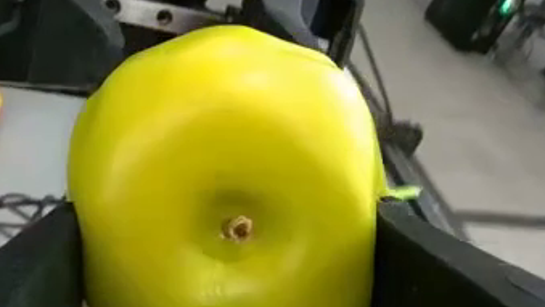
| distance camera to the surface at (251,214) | 0.092 meters. |
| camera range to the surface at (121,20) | 0.175 meters. |
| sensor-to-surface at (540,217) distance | 2.394 meters. |
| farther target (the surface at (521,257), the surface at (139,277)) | The surface at (521,257). |
